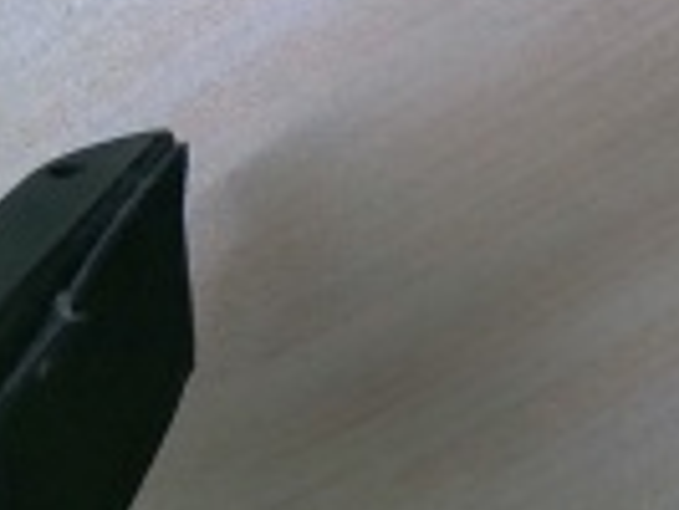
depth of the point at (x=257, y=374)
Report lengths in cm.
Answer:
Roughly 13 centimetres.
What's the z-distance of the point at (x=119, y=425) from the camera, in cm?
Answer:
Roughly 9 centimetres.
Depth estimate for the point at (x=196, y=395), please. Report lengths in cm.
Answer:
Roughly 13 centimetres.
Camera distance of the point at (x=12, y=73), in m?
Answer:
Roughly 0.13 metres.
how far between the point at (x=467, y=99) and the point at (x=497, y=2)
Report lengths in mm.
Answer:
Roughly 12 millimetres.
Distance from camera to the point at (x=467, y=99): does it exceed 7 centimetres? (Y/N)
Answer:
Y.
